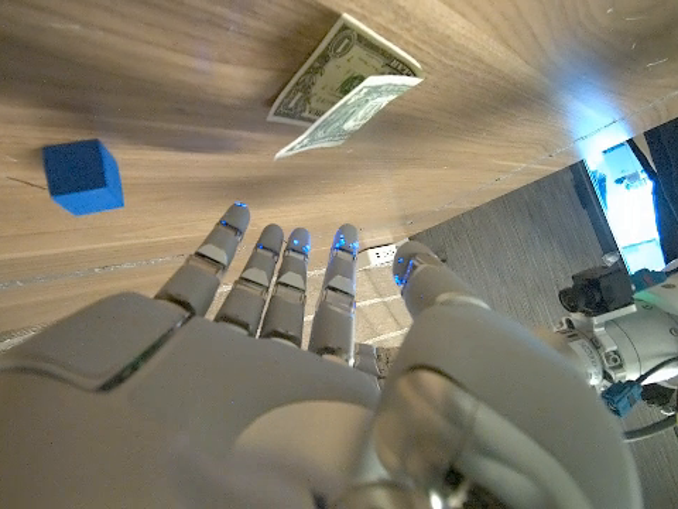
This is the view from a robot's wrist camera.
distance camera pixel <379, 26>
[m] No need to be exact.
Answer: The estimated depth of pixel <379, 26> from the camera is 0.15 m.
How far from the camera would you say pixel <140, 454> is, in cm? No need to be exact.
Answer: The z-distance from the camera to pixel <140, 454> is 5 cm.
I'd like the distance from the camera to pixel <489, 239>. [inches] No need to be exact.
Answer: The camera sees pixel <489, 239> at a depth of 76 in.
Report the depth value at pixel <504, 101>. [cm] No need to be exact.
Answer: The estimated depth of pixel <504, 101> from the camera is 27 cm.
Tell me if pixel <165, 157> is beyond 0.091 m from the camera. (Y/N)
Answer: Y
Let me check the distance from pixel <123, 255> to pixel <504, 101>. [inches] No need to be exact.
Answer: Taking depth into account, pixel <123, 255> and pixel <504, 101> are 14 in apart.
